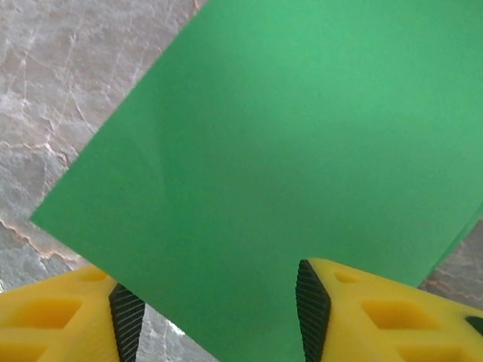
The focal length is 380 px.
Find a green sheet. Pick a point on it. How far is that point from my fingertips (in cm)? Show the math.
Where the fingertips would meet: pixel (221, 275), depth ≈ 9.3 cm
Green sheet: pixel (330, 114), depth ≈ 11.3 cm
Ahead = object depth - fingertip depth = 11.3 - 9.3 = 2.0 cm
Right of the fingertips ≈ 3.3 cm
Down from the fingertips ≈ -4.1 cm
Total distance = √(ahead² + right² + down²) = √(2.0² + 3.3² + (-4.1)²) = 5.6 cm
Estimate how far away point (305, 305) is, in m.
0.087
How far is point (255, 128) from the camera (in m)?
0.120
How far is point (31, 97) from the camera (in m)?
0.156
